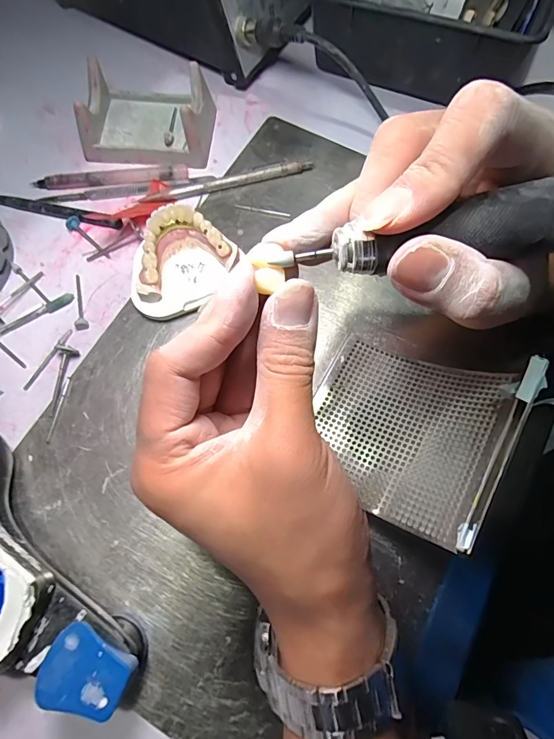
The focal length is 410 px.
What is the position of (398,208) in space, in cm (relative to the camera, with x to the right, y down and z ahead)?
(3.6, -4.8, 12.0)

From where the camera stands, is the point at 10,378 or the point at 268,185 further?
the point at 268,185

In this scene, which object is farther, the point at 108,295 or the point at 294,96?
the point at 294,96

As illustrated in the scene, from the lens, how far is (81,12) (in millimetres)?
377

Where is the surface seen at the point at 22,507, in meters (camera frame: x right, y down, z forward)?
(-0.156, 0.084, 0.249)

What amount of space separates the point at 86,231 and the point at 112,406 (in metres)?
0.140

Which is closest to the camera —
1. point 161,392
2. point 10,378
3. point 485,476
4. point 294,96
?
point 161,392

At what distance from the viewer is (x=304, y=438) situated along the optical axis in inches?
5.30

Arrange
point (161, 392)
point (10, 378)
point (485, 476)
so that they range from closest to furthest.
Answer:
point (161, 392) < point (485, 476) < point (10, 378)

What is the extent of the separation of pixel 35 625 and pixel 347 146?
0.388 m

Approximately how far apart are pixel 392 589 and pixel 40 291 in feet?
1.004

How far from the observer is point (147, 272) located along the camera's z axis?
0.885 ft

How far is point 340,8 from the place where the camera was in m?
0.302

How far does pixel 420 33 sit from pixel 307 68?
0.103 metres

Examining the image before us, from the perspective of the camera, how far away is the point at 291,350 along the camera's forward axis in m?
0.142

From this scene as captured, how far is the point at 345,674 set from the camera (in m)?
0.139

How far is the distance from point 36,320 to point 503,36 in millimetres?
378

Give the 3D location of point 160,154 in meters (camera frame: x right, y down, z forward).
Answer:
(-0.092, -0.170, 0.321)

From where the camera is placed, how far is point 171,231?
0.919 ft

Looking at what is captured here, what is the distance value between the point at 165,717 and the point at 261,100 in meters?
0.442

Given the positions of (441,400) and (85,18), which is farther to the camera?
(85,18)

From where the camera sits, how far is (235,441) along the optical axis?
0.143 m

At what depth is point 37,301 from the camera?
0.291 metres
